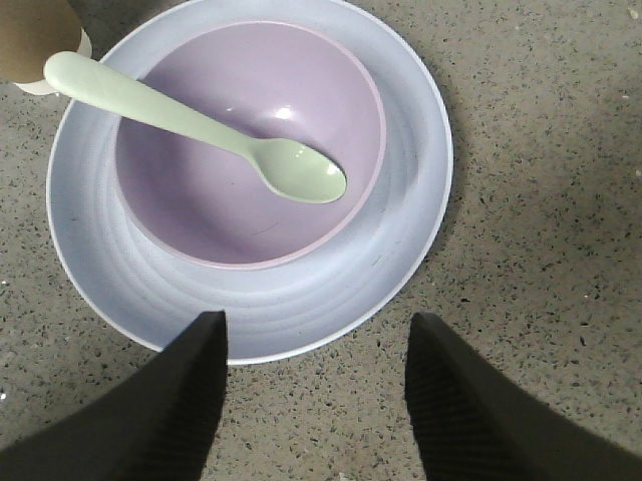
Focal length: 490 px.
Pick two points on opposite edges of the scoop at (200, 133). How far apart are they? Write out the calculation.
Actual span ~ 14.9 cm
Edge pixels: (44, 71), (344, 191)
Span in pixels = sqrt((344 - 44)**2 + (191 - 71)**2) = 323 px
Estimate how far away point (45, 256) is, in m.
0.28
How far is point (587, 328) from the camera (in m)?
0.24
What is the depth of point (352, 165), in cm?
26.1
